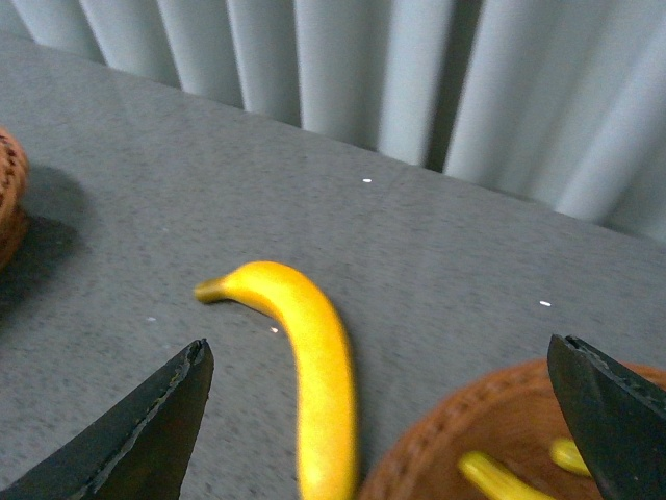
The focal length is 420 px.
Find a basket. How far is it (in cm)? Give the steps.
Pixel: (13, 155)
Edge pixels: (14, 139), (14, 253)
Apparent size = 253 - 139 = 114 px
Physical size ≈ 9.5 cm
Distance = focal length · physical size / apparent size = 420 · 9.5 / 114 = 35.0 cm
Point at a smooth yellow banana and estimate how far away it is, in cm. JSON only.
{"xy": [495, 481], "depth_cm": 20.1}
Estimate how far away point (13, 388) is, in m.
0.272
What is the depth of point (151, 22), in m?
0.523
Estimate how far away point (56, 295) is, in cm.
32.2
